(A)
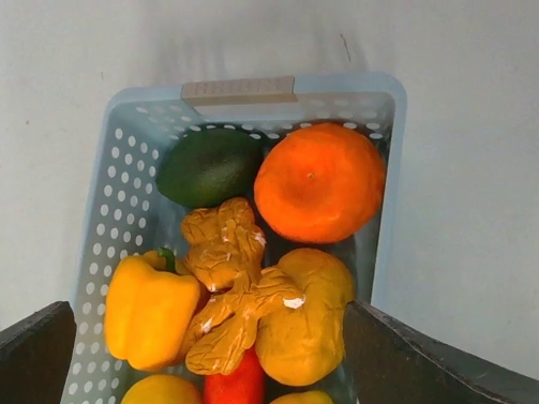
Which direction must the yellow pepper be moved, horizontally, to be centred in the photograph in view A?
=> right
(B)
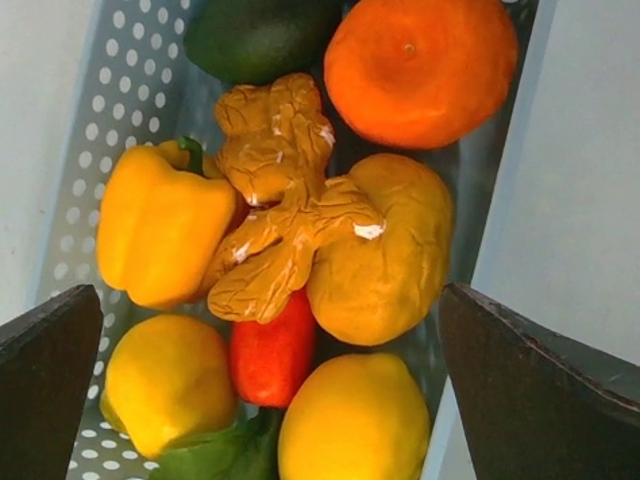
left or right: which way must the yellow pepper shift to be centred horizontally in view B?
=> right
